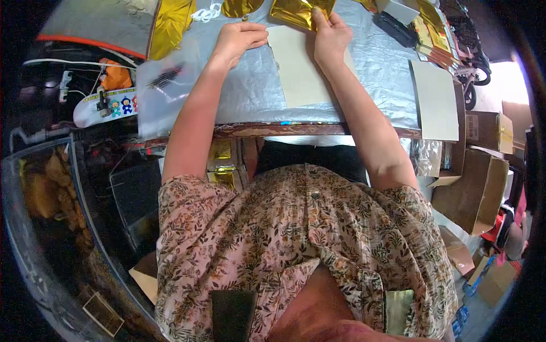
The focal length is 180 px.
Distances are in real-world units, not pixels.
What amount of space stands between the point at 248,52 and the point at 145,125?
0.326m

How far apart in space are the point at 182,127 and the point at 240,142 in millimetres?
649

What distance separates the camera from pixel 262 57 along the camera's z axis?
32.4 cm

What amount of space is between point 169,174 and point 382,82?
0.461m

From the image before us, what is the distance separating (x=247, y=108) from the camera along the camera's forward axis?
352 millimetres

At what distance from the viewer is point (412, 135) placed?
28.8 cm

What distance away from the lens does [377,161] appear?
25.3cm

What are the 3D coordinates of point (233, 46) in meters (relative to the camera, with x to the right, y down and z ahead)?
(-0.063, -0.218, 0.248)

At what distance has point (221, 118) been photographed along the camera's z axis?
36.8 cm

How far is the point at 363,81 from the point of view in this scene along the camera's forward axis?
0.301 metres

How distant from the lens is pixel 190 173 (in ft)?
0.918

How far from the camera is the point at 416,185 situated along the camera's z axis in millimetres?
216

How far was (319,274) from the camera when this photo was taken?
0.172 metres

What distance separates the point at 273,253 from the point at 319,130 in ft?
0.789

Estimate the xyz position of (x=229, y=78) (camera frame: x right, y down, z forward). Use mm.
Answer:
(-88, -205, 348)

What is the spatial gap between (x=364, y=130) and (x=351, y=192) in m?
0.107

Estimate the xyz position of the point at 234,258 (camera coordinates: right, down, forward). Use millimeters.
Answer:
(-43, 109, 195)
